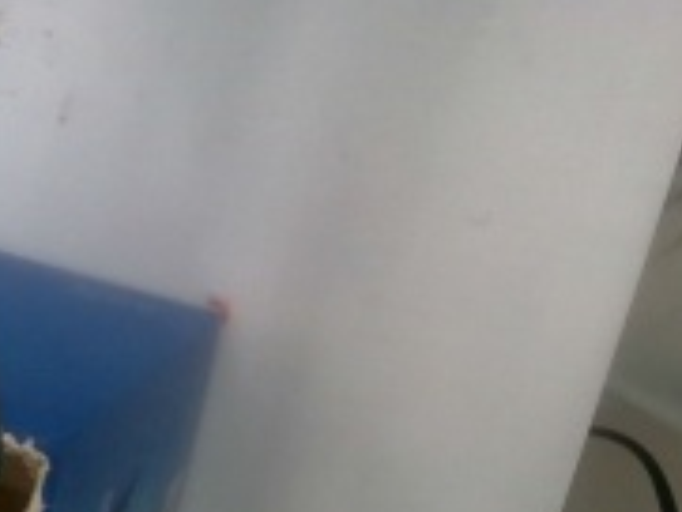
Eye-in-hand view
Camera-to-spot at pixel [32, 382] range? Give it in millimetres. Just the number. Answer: 184
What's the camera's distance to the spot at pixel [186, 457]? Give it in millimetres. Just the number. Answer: 298
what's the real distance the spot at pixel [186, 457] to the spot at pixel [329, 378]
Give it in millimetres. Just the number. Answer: 61
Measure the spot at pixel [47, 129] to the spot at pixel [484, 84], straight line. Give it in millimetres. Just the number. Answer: 163
